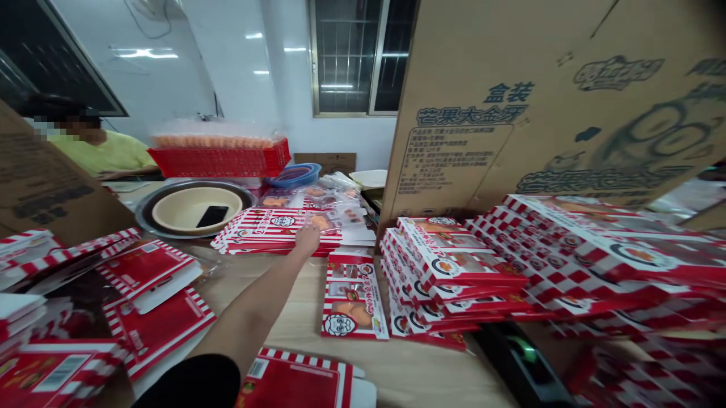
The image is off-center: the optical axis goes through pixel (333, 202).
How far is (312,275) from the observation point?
1.613 ft

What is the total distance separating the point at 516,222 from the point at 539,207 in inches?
1.68

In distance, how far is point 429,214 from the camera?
44.6cm

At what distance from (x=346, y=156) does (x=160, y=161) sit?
1.603 meters

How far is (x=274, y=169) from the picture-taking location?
0.710 m

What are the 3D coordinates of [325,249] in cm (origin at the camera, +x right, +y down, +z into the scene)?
(-2.5, 20.5, 58.6)

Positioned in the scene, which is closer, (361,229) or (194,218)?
(361,229)

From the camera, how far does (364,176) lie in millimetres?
965

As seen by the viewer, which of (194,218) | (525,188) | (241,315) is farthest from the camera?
(194,218)

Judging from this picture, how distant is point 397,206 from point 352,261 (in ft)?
0.939

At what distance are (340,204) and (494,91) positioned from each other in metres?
0.581

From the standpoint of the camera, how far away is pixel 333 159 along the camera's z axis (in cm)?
201.9

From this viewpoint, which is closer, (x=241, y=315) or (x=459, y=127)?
(x=241, y=315)

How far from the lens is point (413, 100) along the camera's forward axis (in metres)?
0.282

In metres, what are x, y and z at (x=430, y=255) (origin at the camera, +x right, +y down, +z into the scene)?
(0.164, 0.119, 0.299)

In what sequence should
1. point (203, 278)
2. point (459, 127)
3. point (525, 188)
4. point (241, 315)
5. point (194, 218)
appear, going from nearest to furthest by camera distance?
point (241, 315)
point (459, 127)
point (525, 188)
point (203, 278)
point (194, 218)

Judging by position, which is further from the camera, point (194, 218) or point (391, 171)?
point (194, 218)

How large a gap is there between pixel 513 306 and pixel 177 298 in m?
0.632

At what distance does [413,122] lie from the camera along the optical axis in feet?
0.992

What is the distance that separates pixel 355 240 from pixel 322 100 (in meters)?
1.989

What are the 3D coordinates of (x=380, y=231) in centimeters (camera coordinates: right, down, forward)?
(12.9, 10.5, 48.4)

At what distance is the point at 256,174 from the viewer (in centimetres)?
73.7

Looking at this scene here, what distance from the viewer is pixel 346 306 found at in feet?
1.283
